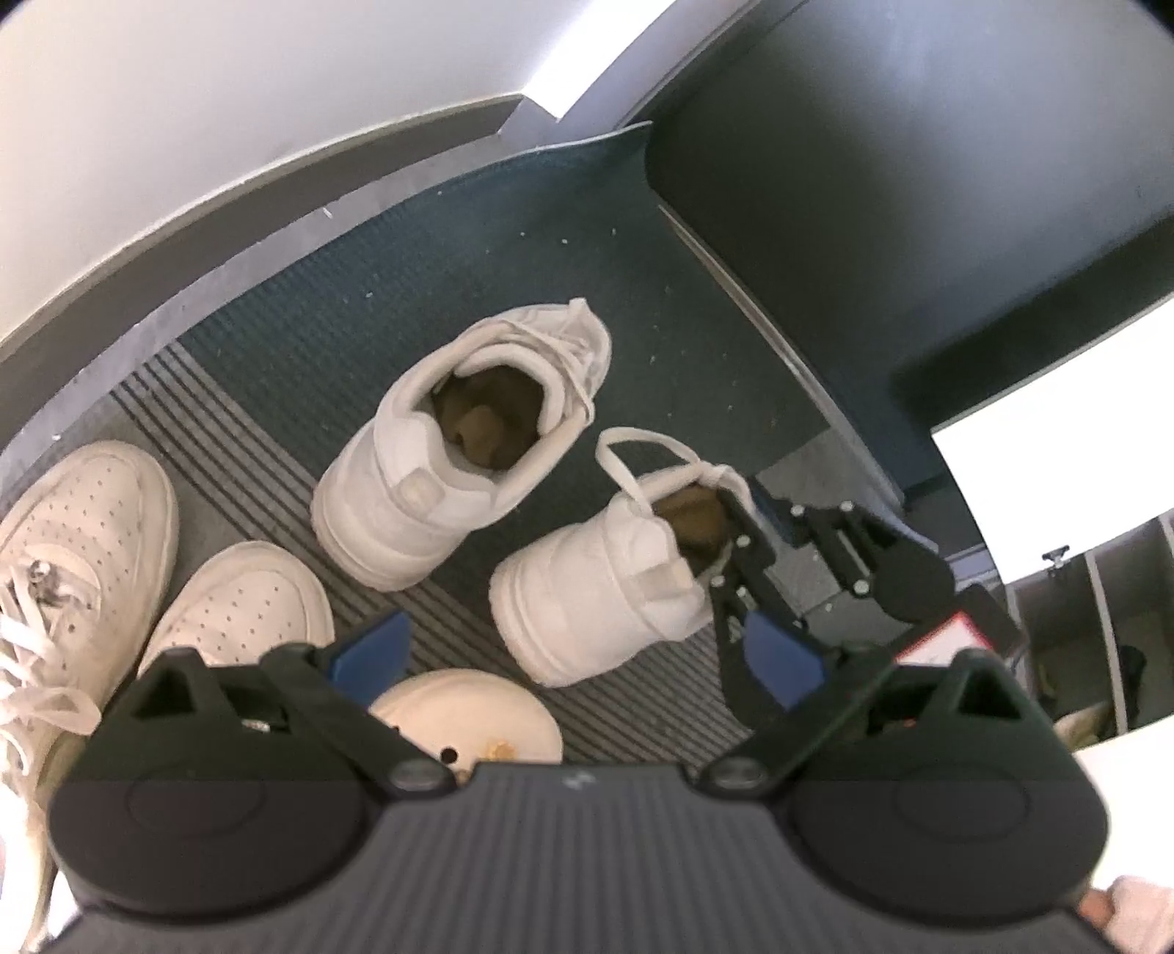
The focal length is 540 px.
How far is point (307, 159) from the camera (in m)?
0.31
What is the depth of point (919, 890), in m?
0.03
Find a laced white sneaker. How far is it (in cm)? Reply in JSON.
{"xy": [401, 498], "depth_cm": 23.9}
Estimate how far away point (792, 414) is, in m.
0.78
